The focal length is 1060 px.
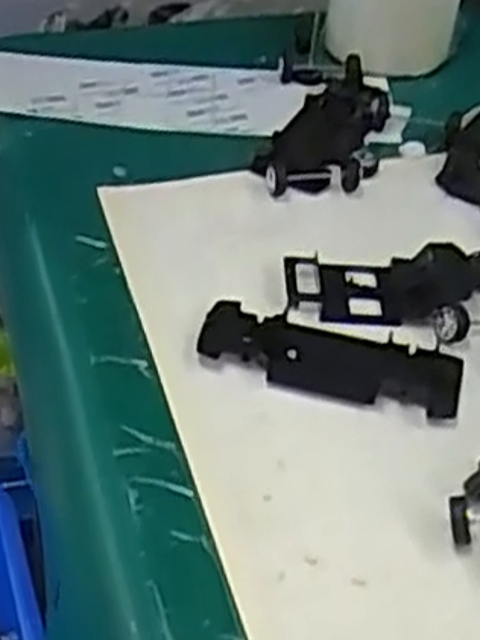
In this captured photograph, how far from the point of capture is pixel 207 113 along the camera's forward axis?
27.18 inches

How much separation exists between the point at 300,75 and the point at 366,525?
1.223ft

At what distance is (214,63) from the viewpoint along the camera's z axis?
725mm

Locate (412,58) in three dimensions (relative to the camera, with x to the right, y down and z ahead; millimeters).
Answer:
(116, -177, 737)

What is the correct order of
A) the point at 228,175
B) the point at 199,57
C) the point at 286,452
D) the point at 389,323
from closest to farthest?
1. the point at 286,452
2. the point at 389,323
3. the point at 228,175
4. the point at 199,57

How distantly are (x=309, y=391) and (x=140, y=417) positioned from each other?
8.4 centimetres

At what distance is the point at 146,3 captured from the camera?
1.029 m

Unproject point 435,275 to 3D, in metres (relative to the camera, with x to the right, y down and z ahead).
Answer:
(0.101, -0.023, 0.563)

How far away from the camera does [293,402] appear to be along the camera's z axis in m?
0.502

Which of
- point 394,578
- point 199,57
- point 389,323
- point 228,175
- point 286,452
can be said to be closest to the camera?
point 394,578

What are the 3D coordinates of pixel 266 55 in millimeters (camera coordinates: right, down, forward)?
(18, -182, 740)

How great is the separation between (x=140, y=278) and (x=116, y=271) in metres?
0.015

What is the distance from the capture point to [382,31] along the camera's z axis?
71.8 cm

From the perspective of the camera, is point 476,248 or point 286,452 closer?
point 286,452

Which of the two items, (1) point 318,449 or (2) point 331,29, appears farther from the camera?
(2) point 331,29

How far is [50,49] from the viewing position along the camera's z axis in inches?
28.86

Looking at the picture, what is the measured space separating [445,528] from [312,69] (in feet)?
1.248

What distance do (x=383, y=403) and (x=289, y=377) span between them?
46mm

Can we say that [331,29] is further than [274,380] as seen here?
Yes

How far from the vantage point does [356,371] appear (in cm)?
51.4

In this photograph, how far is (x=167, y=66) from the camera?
0.715 m

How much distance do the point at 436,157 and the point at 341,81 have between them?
0.097 metres

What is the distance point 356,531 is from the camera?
0.446 m
